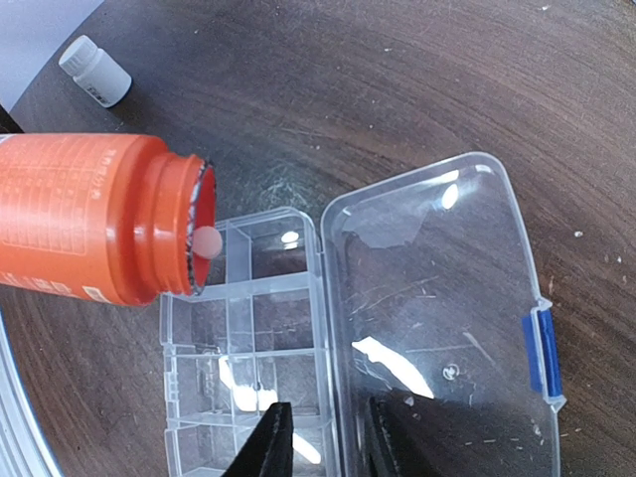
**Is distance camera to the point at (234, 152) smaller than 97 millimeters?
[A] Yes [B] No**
[B] No

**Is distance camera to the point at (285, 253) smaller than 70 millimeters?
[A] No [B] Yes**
[A] No

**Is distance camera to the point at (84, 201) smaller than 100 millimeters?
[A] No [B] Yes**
[B] Yes

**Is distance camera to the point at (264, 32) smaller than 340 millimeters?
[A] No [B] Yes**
[B] Yes

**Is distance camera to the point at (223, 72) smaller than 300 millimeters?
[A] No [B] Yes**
[B] Yes

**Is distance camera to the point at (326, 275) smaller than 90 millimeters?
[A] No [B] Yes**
[A] No

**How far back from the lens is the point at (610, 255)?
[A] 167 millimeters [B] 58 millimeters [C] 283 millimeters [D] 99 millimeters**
[D] 99 millimeters

